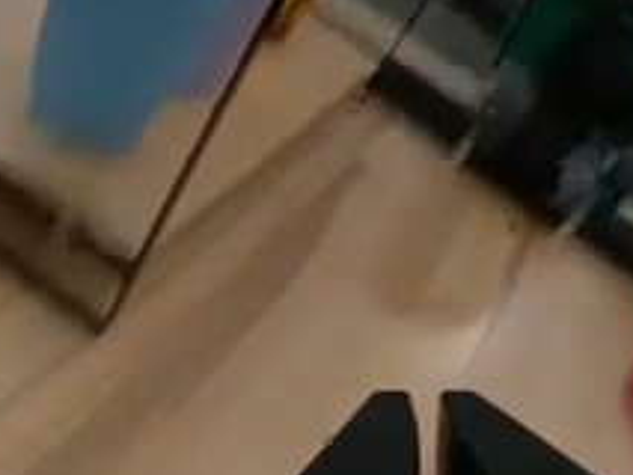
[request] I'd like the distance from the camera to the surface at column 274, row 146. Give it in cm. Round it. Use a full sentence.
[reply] Along the camera's viewing axis, the surface at column 274, row 146 is 56 cm out.
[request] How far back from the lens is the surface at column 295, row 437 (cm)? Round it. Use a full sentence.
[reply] The distance between the lens and the surface at column 295, row 437 is 45 cm.
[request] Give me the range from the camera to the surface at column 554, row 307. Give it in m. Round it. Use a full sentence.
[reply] The camera is separated from the surface at column 554, row 307 by 0.68 m.
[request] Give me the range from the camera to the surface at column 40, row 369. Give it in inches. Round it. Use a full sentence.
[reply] From the lens, the surface at column 40, row 369 is about 16 in away.
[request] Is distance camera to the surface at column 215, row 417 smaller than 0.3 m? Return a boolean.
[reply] False
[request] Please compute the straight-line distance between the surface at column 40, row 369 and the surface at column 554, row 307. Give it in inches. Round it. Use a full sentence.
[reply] Taking depth into account, the surface at column 40, row 369 and the surface at column 554, row 307 are 16 in apart.
